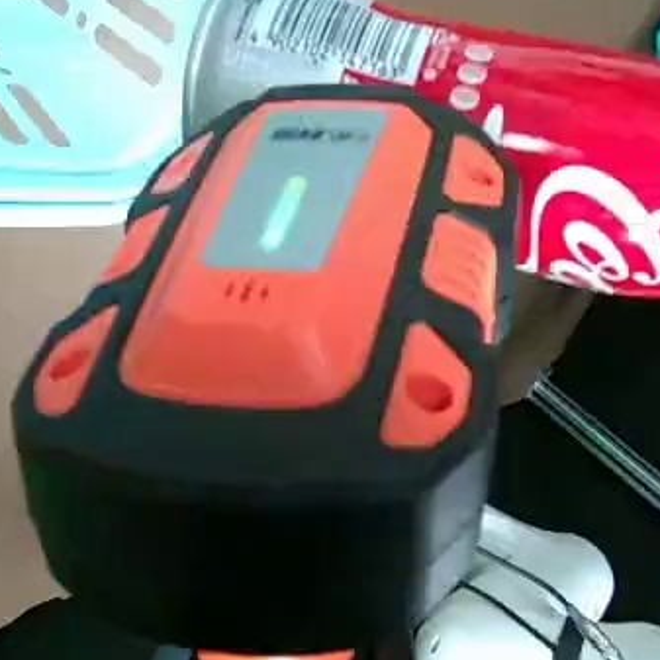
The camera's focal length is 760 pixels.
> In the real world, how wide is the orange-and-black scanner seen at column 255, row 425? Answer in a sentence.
For the orange-and-black scanner seen at column 255, row 425, the width is 6 cm.
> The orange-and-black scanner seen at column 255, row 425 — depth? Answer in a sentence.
From where the picture was taken, the orange-and-black scanner seen at column 255, row 425 is about 9 cm away.
